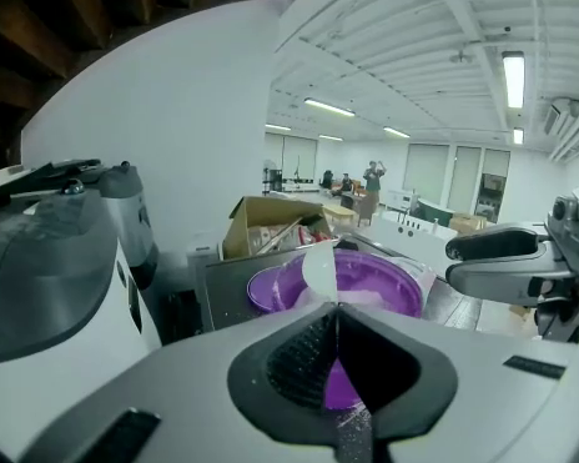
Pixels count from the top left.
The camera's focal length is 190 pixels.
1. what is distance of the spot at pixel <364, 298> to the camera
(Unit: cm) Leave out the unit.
26.1
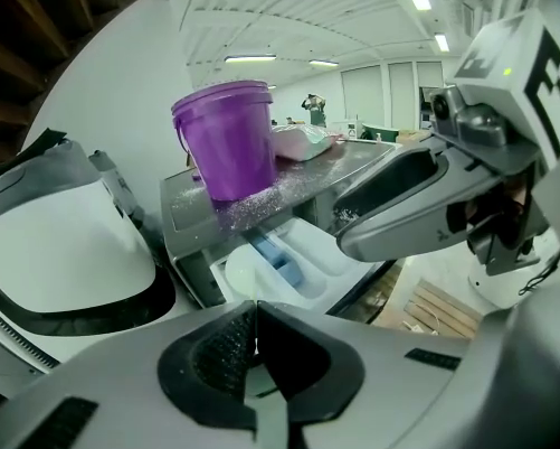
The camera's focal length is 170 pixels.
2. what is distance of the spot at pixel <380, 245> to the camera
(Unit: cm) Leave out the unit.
9.5
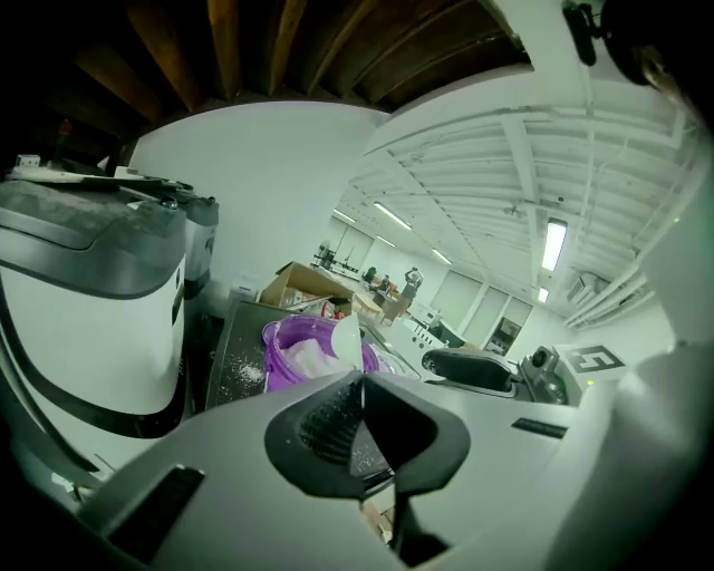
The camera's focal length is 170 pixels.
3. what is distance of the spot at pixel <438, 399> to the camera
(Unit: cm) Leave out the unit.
6.5
